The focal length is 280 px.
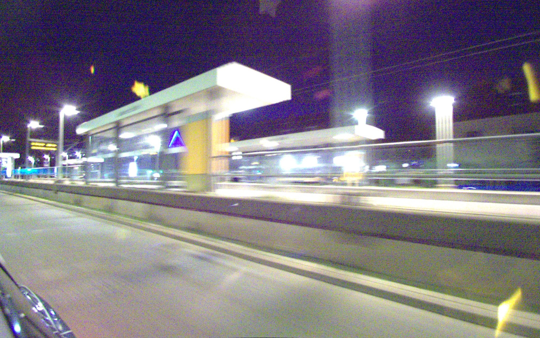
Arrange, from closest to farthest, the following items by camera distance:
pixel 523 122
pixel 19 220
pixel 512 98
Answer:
pixel 19 220 < pixel 523 122 < pixel 512 98

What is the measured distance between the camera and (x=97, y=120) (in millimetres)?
11789

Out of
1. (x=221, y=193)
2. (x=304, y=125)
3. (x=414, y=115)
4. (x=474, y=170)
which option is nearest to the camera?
(x=474, y=170)

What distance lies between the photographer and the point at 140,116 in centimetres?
1009

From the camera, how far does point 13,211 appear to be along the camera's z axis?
11119mm

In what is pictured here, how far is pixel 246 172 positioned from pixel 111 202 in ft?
22.7

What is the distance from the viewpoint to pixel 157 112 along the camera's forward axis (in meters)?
9.45

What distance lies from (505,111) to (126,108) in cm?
2634

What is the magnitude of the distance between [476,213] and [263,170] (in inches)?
139

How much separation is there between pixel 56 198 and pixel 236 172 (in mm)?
14060

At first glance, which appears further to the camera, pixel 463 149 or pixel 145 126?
pixel 463 149

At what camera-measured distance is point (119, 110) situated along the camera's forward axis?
1026 cm

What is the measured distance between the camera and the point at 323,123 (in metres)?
40.2

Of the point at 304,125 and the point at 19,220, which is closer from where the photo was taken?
the point at 19,220

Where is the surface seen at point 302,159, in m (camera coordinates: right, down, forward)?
(5.47, -1.22, 41.52)

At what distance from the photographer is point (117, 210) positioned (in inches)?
391

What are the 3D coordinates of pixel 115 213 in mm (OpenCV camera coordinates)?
(-5193, 1521, 9687)

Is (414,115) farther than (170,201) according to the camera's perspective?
Yes

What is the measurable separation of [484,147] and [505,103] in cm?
389

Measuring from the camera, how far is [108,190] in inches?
409

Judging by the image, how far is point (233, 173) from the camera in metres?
6.28

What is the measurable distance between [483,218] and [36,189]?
75.9 feet

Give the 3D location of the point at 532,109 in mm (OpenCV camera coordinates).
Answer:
(19390, -4118, 20372)
